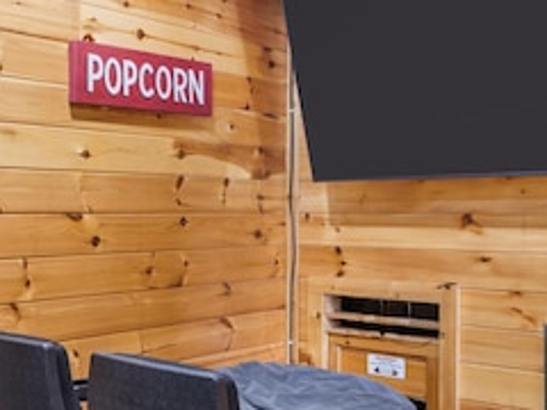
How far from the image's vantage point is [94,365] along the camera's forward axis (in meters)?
1.73

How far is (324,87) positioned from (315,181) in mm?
485

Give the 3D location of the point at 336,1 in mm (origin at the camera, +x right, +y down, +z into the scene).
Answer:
(259, -915, 3831)

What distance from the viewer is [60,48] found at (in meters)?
3.08

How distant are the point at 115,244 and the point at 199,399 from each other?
1.82 m

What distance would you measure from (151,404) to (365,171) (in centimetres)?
257

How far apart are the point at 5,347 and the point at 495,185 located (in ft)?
8.85

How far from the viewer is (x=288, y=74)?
14.5 ft

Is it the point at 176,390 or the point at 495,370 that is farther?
the point at 495,370

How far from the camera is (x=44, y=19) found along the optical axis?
3.02m

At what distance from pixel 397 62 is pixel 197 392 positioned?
8.29 ft

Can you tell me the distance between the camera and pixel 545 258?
152 inches

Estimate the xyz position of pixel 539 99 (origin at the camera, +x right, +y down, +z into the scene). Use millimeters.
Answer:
(1037, -427, 3623)

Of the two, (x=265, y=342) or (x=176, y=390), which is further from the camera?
(x=265, y=342)

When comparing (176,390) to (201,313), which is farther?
(201,313)

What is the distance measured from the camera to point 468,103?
3.76m

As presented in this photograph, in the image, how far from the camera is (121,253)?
3347mm

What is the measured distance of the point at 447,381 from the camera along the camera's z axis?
13.2 feet

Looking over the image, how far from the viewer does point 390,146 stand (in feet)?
13.0

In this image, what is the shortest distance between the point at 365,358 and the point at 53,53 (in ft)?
7.34

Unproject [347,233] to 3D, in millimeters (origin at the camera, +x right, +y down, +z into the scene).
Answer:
(350, 146, 4330)
